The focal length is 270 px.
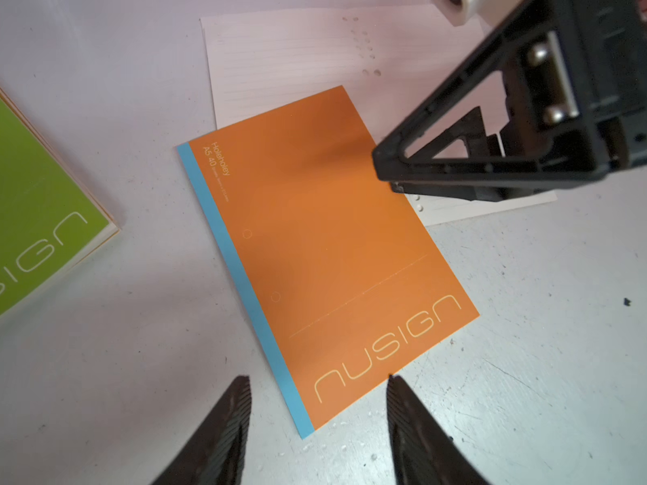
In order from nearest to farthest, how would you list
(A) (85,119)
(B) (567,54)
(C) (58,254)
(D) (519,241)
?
(B) (567,54) → (C) (58,254) → (A) (85,119) → (D) (519,241)

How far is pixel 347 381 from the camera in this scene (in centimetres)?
18.6

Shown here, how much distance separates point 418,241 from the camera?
223mm

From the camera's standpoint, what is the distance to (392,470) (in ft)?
0.582

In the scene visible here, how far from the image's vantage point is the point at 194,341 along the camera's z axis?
176 millimetres

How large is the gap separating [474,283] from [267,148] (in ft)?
0.647

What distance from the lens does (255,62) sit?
243 millimetres

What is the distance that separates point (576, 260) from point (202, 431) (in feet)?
1.037

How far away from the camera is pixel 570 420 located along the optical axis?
8.19 inches

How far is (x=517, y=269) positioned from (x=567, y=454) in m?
0.126

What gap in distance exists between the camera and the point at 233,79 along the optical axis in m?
0.234

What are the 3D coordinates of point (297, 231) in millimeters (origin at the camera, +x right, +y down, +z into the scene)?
(-20, -8, 207)

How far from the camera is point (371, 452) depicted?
178 mm

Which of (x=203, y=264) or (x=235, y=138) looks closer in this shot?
(x=203, y=264)

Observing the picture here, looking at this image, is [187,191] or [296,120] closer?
[187,191]

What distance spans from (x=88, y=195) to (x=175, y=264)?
0.071 m

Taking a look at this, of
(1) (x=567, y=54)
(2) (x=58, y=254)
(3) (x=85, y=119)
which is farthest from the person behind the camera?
(3) (x=85, y=119)

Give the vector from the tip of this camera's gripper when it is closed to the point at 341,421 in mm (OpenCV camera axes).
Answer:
(14, 61, 84)

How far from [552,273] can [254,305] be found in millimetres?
252

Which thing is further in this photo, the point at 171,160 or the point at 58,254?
the point at 171,160

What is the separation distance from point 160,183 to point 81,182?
0.052 metres

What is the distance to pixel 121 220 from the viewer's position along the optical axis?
0.188 m

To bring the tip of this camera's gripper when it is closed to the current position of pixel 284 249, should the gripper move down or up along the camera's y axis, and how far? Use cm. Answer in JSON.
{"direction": "up", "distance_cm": 4.5}

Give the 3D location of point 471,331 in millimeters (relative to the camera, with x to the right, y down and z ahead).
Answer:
(114, 64, 213)

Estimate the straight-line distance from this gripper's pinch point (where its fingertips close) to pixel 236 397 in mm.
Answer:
28

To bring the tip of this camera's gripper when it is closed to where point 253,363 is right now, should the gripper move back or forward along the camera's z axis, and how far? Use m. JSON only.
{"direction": "forward", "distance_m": 0.084}

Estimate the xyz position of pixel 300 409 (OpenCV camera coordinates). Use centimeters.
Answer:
(-1.5, 10.1, 17.5)
